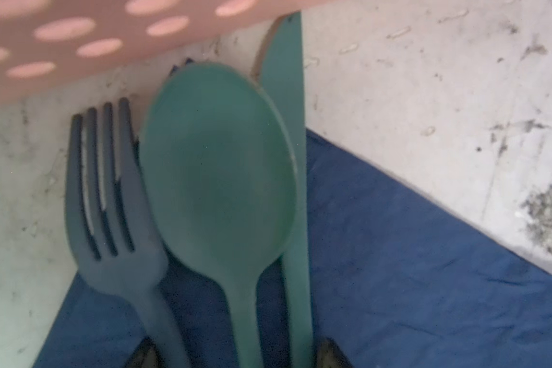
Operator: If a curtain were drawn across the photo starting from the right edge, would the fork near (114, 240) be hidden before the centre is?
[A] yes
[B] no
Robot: B
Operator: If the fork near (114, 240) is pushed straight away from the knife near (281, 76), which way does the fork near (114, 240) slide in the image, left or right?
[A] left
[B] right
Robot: A
